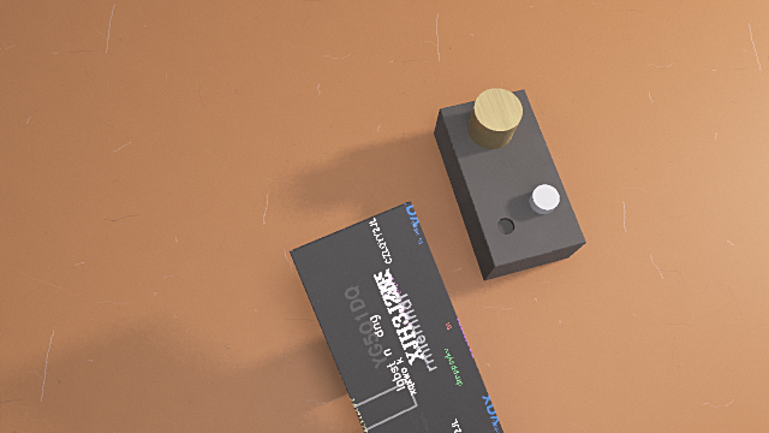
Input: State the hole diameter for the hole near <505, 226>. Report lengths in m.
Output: 0.010 m
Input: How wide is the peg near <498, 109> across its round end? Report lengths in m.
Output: 0.029 m
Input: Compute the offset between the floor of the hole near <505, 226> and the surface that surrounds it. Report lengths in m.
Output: 0.003 m
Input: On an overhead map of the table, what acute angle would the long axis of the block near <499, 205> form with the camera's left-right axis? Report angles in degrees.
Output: 74 degrees
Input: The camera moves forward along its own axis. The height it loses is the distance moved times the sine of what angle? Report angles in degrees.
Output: 70 degrees
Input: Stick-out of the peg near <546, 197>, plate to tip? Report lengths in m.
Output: 0.008 m
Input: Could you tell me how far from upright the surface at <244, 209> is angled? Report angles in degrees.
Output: 90 degrees
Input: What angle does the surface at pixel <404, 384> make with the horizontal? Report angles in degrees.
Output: 20 degrees
